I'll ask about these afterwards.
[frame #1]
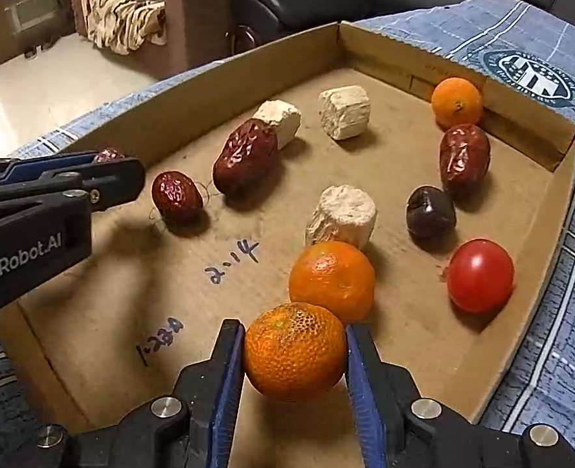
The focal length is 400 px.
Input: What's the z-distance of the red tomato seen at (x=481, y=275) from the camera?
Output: 145 mm
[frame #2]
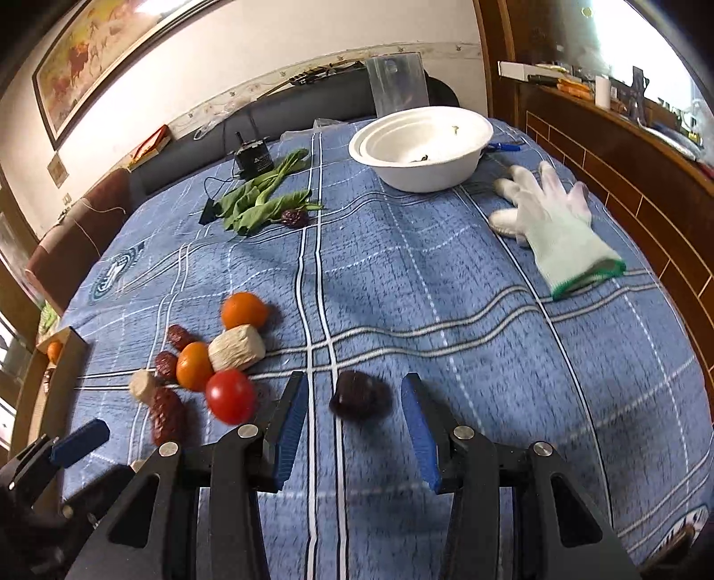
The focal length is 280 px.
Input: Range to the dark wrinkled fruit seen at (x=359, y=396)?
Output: 123 mm
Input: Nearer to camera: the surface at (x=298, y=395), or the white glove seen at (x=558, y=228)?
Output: the surface at (x=298, y=395)
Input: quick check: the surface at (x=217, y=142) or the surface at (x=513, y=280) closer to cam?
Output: the surface at (x=513, y=280)
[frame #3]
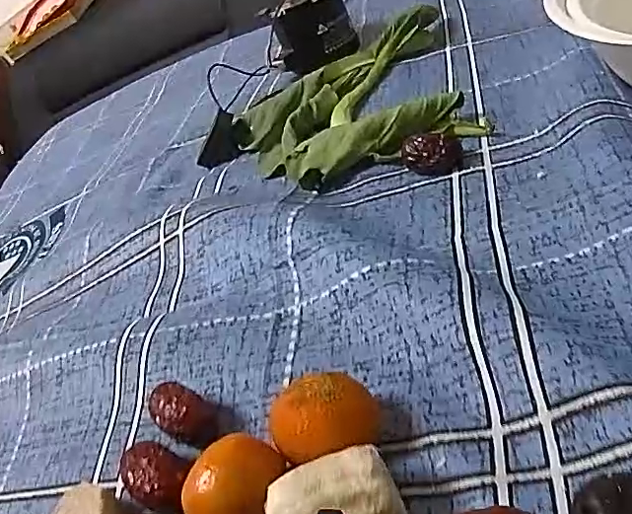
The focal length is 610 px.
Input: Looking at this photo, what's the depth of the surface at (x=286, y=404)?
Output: 166 mm
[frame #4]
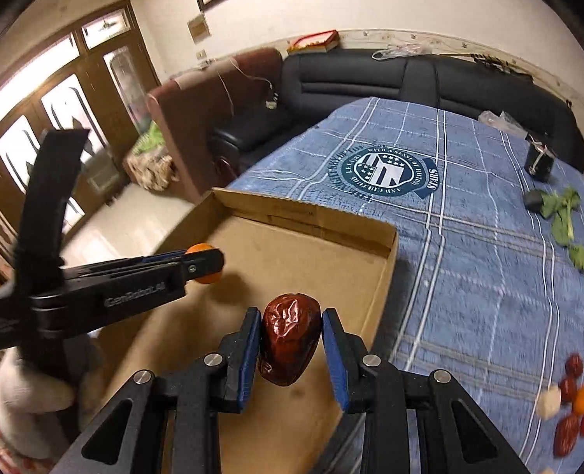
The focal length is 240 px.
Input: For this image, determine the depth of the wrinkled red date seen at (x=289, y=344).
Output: 99 mm
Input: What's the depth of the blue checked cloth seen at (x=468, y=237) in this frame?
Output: 197 mm
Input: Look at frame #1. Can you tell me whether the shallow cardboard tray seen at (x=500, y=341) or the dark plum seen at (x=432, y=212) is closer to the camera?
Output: the shallow cardboard tray
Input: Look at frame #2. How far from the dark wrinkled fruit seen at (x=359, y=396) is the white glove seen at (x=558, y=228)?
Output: 176 mm
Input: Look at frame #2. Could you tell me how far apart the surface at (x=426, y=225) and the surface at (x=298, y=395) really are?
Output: 167 mm
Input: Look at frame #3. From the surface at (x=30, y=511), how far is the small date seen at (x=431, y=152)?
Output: 230 mm
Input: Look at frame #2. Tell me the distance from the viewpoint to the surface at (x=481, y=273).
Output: 160 mm
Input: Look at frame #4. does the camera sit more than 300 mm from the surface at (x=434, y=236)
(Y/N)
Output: N
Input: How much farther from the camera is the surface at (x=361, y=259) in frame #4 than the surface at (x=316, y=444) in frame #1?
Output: 81 mm
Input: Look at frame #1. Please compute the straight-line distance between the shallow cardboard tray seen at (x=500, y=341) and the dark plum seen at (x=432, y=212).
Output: 69 mm
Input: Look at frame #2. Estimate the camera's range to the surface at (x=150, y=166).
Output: 1073 mm
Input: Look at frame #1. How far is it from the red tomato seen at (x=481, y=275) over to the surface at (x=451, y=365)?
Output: 38 mm
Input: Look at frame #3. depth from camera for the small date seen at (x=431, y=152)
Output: 258 mm
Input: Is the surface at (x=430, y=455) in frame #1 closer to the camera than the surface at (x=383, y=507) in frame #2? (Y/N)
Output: Y
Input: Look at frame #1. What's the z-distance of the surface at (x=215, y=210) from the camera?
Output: 193 mm
